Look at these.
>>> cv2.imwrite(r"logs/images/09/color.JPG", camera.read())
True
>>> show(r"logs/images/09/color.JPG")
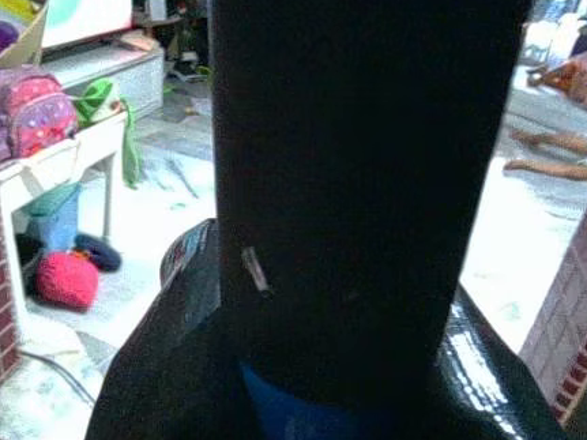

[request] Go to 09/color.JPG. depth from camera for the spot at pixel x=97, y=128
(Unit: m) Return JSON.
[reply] {"answer_m": 1.24}
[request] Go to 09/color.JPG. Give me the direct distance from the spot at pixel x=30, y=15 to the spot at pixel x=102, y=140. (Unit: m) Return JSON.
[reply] {"answer_m": 0.33}
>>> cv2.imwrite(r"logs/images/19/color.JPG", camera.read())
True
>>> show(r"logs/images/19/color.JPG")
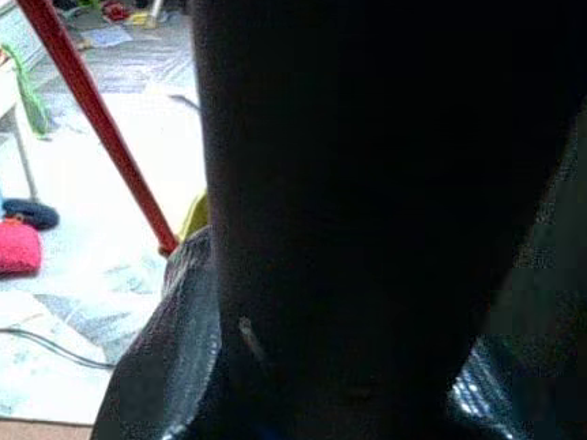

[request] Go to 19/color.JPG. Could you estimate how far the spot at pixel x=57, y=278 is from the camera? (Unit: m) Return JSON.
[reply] {"answer_m": 1.22}
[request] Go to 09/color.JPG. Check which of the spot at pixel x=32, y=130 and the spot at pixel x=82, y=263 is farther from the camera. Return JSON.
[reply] {"answer": "spot at pixel x=82, y=263"}
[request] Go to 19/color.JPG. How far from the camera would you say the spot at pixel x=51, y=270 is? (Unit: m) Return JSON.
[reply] {"answer_m": 1.24}
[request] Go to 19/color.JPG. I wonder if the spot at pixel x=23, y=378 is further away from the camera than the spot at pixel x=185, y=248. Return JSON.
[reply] {"answer": true}
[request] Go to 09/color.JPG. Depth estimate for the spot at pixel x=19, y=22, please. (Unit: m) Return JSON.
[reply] {"answer_m": 1.21}
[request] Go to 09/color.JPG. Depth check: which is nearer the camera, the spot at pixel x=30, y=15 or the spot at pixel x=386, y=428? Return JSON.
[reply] {"answer": "spot at pixel x=386, y=428"}
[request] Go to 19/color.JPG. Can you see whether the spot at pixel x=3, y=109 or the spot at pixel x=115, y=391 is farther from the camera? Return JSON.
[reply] {"answer": "spot at pixel x=3, y=109"}
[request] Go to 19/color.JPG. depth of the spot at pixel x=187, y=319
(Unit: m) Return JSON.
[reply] {"answer_m": 0.06}
